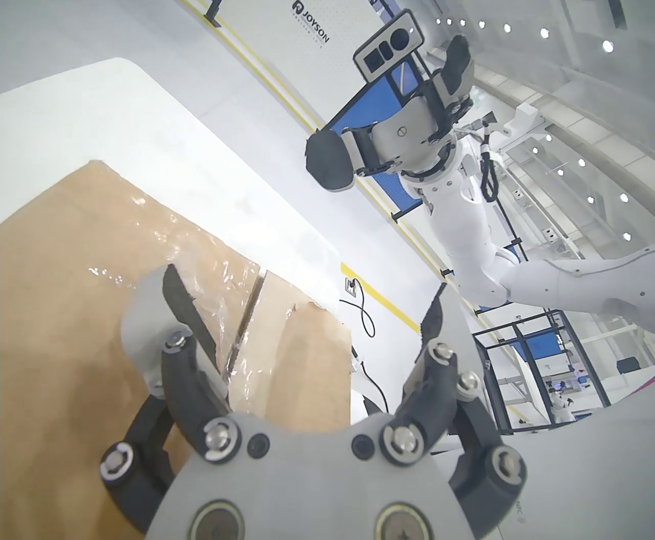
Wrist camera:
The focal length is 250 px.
the spot at (191, 319) range from camera: 9.2 cm.
the spot at (276, 110) range from camera: 225.5 cm.
the tape at (217, 272) range from camera: 15.9 cm.
